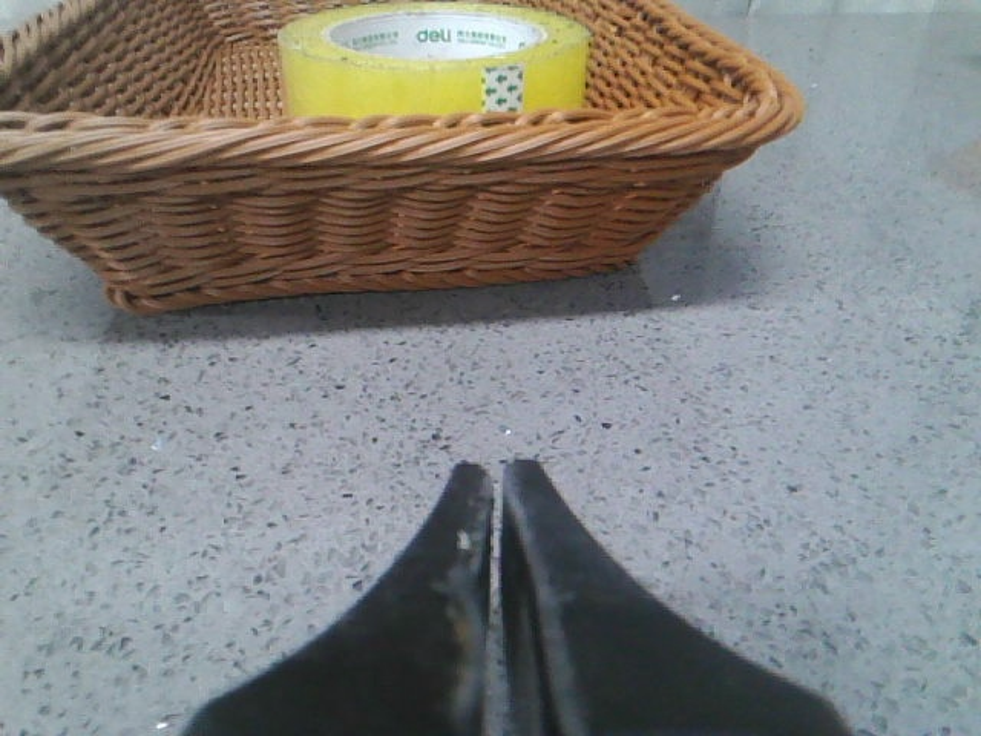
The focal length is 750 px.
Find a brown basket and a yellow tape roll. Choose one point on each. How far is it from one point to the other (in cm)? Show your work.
Brown basket: pixel (150, 154), depth ≈ 17.3 cm
Yellow tape roll: pixel (331, 80), depth ≈ 23.8 cm
Offset across the image ≈ 4.8 cm
Depth offset = 23.8 − 17.3 = 6.5 cm
Total distance = √(offset across the image² + depth offset²) = √(4.8² + 6.5²) = 8.1 cm
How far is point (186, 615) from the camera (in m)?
0.150
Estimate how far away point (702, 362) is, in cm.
22.2
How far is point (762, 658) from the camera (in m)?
0.146
